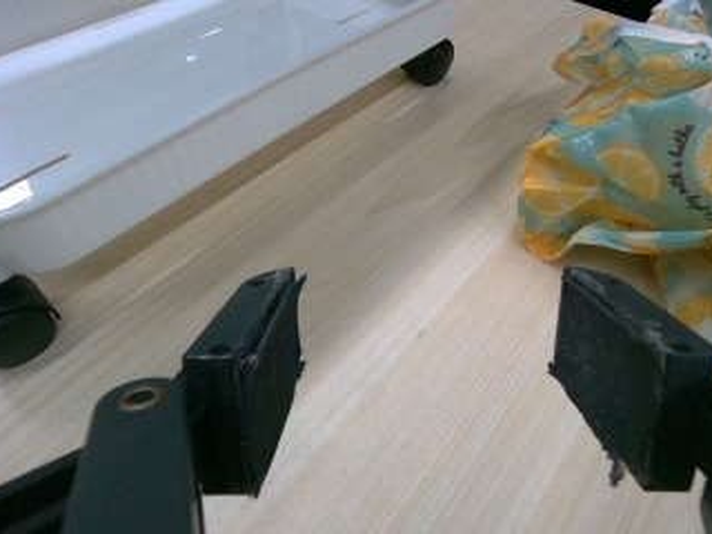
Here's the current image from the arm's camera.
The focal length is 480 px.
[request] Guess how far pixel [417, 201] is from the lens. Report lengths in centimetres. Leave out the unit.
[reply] 28.6
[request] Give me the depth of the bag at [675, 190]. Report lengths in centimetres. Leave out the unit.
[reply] 19.2
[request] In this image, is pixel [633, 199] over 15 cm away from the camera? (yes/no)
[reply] Yes.
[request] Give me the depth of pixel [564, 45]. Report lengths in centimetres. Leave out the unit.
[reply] 40.7
